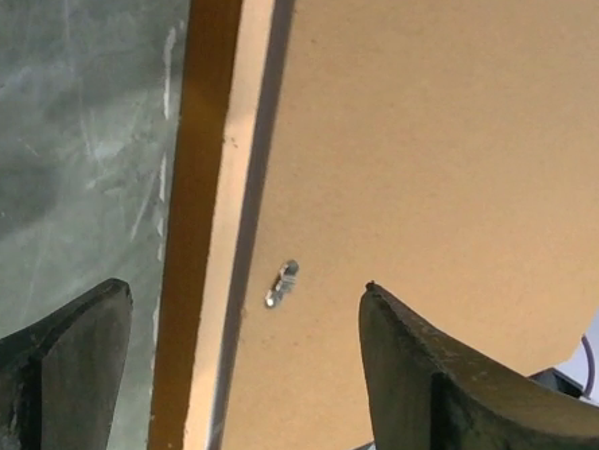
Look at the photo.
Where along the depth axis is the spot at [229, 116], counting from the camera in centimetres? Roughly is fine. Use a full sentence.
The camera depth at the spot at [229, 116] is 18 cm.

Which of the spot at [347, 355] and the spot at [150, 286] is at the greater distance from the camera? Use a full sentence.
In this photo, of the spot at [347, 355] and the spot at [150, 286], the more distant one is the spot at [347, 355].

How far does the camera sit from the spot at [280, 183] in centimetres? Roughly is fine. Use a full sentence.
The camera sees the spot at [280, 183] at a depth of 21 cm.

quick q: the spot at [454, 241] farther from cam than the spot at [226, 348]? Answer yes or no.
Yes.

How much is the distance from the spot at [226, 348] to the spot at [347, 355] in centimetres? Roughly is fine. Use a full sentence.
In the real scene, the spot at [226, 348] and the spot at [347, 355] are separated by 8 cm, point to point.

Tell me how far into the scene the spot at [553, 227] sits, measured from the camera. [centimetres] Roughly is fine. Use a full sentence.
The spot at [553, 227] has a depth from the camera of 34 cm.

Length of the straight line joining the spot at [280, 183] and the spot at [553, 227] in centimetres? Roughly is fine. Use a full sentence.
The distance from the spot at [280, 183] to the spot at [553, 227] is 21 cm.

